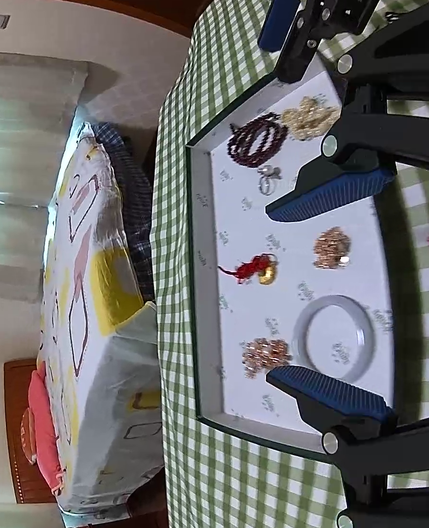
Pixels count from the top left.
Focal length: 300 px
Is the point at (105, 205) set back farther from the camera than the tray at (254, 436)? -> Yes.
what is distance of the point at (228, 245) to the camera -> 33.1 cm.
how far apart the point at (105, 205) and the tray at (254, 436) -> 74.4 cm.
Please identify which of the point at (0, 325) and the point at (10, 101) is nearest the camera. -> The point at (10, 101).
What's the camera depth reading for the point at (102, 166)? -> 105.8 cm.
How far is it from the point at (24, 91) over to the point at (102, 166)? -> 78.2 cm.
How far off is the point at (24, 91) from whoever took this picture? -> 113.1 cm.
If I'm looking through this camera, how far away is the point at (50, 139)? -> 134.7 cm.
